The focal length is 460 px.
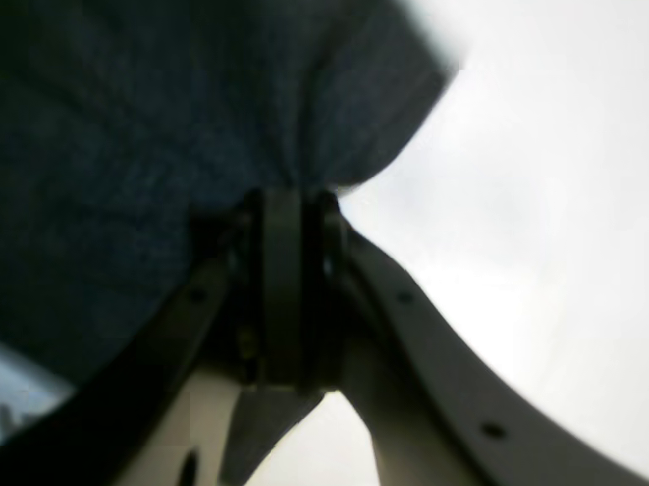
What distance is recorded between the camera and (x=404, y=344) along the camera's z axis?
70mm

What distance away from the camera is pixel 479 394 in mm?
62

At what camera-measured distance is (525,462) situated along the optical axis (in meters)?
0.051

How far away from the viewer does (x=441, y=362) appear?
0.221 ft
